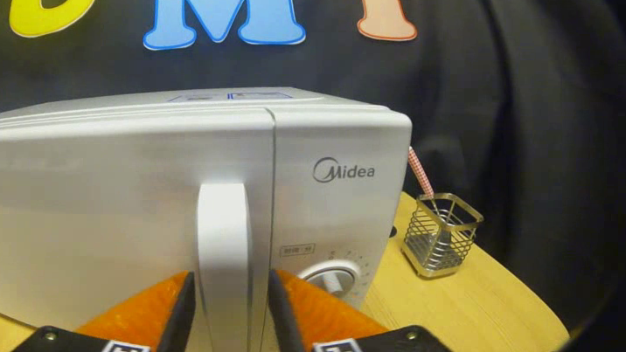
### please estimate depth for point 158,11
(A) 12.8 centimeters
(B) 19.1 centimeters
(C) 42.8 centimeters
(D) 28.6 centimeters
(C) 42.8 centimeters

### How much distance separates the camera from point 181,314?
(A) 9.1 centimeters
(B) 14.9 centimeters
(A) 9.1 centimeters

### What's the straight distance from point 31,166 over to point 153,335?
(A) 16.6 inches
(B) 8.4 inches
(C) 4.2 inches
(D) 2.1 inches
(C) 4.2 inches

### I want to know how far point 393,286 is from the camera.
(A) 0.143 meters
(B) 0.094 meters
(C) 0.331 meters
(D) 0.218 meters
(C) 0.331 meters

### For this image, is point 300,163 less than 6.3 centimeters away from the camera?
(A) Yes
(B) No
(B) No

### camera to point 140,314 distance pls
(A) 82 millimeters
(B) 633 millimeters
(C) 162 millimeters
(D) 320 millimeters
(A) 82 millimeters

